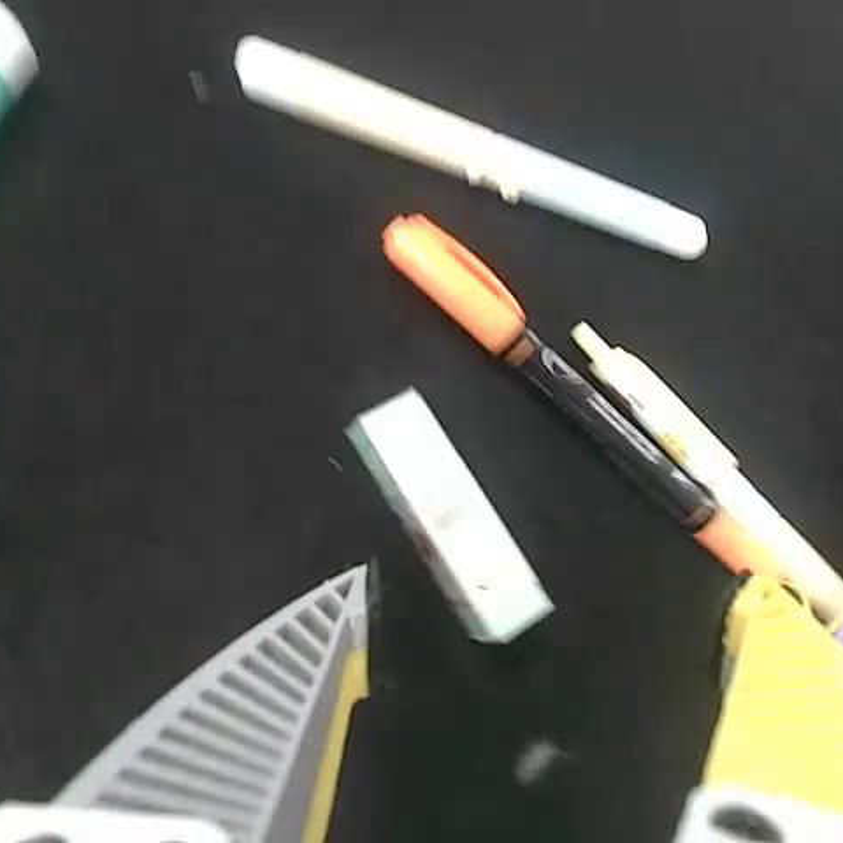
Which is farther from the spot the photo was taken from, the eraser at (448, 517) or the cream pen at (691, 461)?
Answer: The cream pen is the more distant one.
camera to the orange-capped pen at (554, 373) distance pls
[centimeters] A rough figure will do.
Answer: Roughly 22 centimeters.
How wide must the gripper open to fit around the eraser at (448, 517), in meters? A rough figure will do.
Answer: Roughly 0.02 meters.
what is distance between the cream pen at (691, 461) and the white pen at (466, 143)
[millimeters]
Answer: Around 109 millimeters, point to point.
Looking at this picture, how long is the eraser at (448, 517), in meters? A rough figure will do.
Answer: 0.06 meters or so.
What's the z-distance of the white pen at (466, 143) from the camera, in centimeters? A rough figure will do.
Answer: 23 centimeters.
